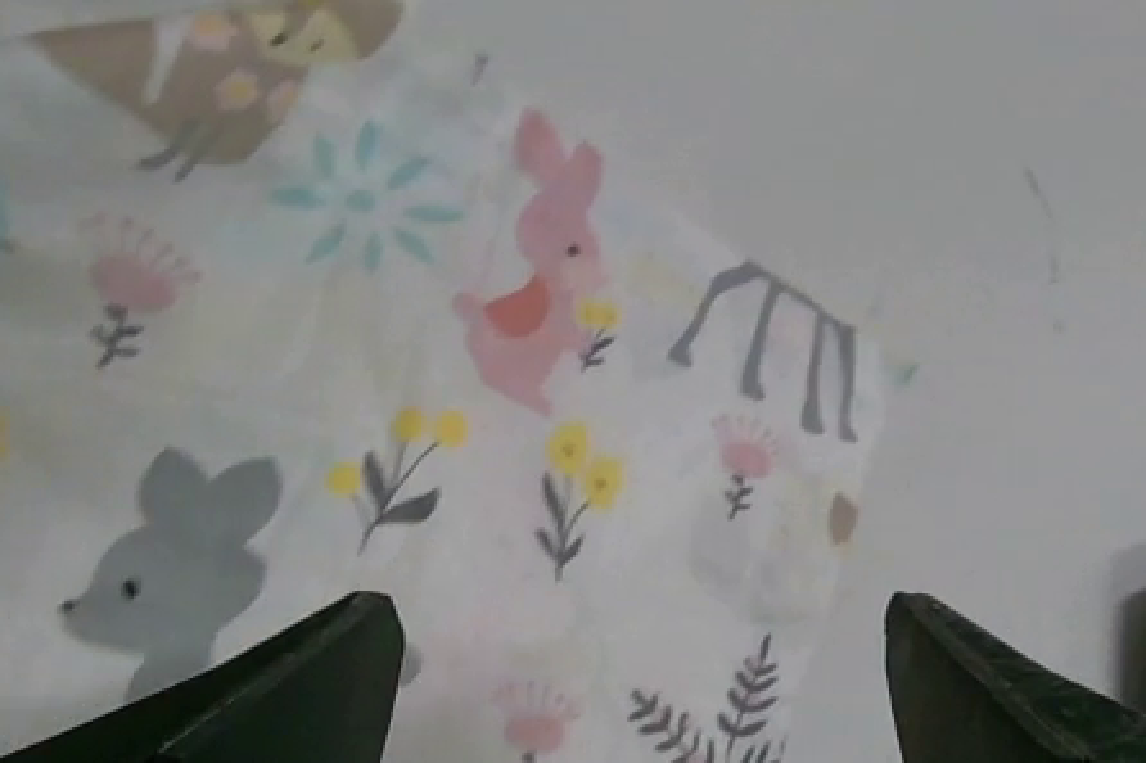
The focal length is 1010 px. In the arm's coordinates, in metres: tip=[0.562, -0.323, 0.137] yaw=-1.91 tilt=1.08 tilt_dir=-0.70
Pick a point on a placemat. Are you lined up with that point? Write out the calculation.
Placemat: pixel (361, 389)
Spot straight below the gripper: (408, 602)
Gap right in the picture: about -0.013 m
Gap up in the picture: about 0.049 m
Picture right, in the arm's axes = (cos(yaw), sin(yaw)) = (cos(-1.91), sin(-1.91)) = (-0.333, -0.943)
Picture up, in the arm's axes = (-sin(yaw), cos(yaw)) = (0.943, -0.333)
Move = gap right * picture right + gap up * picture up = -0.013 * (-0.333, -0.943) + 0.049 * (0.943, -0.333) = (0.051, -0.004) m
Target = tip + move = (0.562, -0.323) + (0.051, -0.004) = (0.613, -0.327) m
Distance to move = sqrt(0.051^2 + (-0.004)^2) = 0.051 m
Lined up (within 0.02 m)? 0.051 >= 0.02, so no
